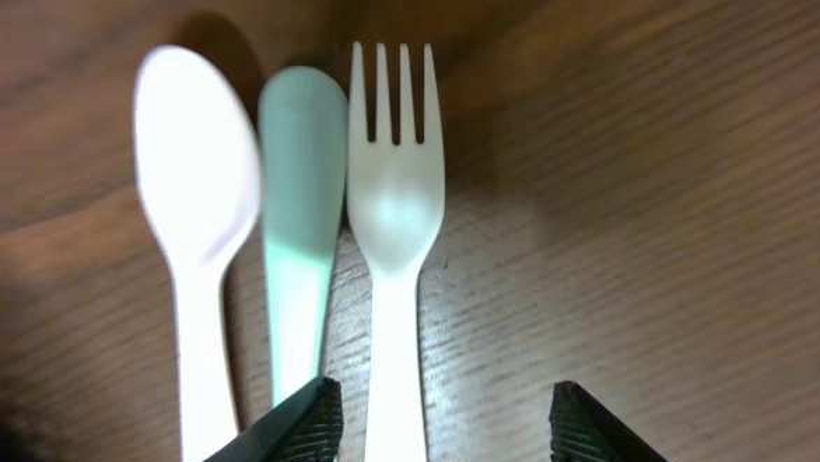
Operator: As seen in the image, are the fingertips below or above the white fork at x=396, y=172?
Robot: below
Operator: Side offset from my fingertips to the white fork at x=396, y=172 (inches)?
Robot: 0.5 inches left
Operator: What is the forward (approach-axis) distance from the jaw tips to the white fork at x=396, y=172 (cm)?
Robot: 4.8 centimeters
